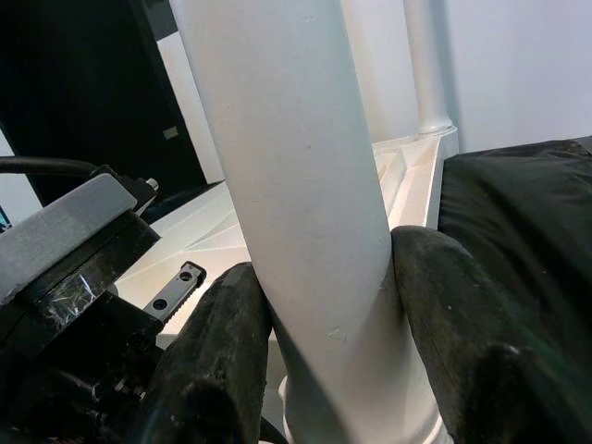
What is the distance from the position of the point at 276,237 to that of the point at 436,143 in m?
0.551

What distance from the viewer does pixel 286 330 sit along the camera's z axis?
85 mm

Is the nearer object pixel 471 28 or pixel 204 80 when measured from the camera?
pixel 204 80

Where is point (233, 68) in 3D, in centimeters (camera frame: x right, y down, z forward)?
(-1.2, -2.9, 7.2)

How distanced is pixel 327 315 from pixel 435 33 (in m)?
0.599

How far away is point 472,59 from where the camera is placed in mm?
551

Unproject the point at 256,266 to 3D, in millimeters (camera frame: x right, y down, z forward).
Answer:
(-9, 11, 86)

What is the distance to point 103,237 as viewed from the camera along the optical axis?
3.37 inches

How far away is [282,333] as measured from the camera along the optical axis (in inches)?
3.37

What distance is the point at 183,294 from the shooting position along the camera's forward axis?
14.1cm

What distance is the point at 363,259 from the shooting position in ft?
0.265

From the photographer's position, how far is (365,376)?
0.084 metres

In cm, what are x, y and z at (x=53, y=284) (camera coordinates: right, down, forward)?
(-4.9, 1.3, 7.5)

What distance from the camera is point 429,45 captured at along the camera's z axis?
0.565m

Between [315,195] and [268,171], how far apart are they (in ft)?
0.035

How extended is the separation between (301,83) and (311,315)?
0.048 metres

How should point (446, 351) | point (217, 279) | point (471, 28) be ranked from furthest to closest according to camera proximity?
1. point (471, 28)
2. point (217, 279)
3. point (446, 351)

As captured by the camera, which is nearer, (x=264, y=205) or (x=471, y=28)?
(x=264, y=205)

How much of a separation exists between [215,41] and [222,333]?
0.055 metres

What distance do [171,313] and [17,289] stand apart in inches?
2.37

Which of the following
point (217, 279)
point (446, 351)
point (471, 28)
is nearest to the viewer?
point (446, 351)

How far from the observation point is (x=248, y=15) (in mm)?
69

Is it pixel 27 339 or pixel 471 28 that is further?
pixel 471 28
